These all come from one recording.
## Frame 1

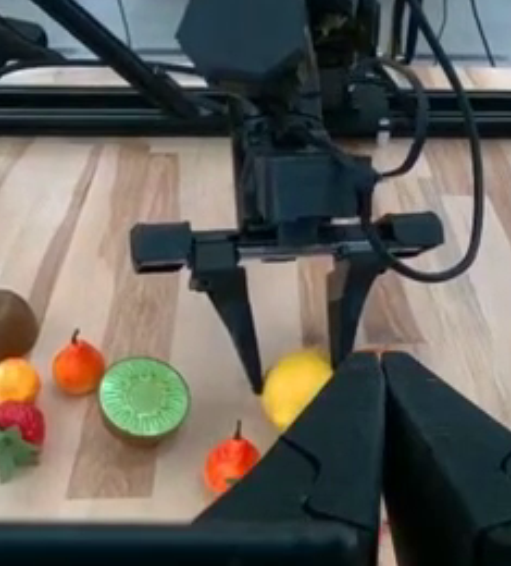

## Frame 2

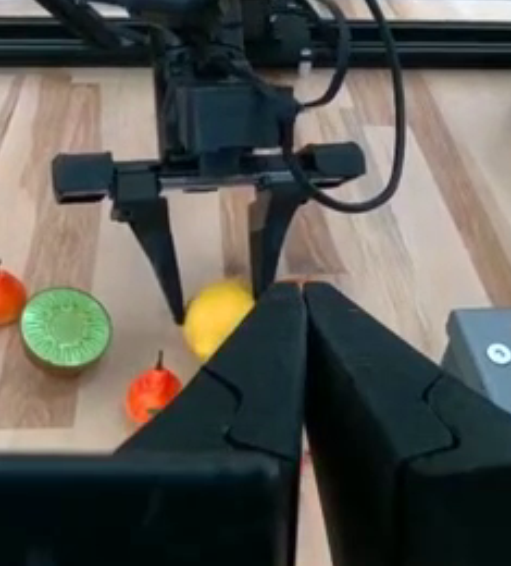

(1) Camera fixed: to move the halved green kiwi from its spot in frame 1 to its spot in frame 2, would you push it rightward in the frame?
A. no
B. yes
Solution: A
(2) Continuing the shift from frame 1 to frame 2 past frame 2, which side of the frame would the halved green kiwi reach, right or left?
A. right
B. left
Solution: B
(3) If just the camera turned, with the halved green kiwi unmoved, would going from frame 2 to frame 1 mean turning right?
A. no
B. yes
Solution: A
